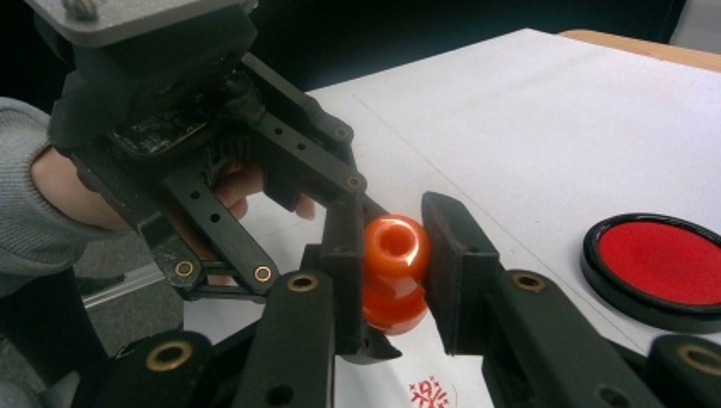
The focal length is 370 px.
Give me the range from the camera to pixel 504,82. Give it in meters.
It's about 0.400 m away.

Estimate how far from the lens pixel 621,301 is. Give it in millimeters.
173 mm, roughly.

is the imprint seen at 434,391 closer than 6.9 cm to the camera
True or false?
false

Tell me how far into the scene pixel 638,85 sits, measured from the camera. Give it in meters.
0.348 m or so.

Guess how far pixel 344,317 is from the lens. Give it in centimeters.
It's 6.9 cm away.

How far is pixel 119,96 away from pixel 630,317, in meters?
roughly 0.225 m

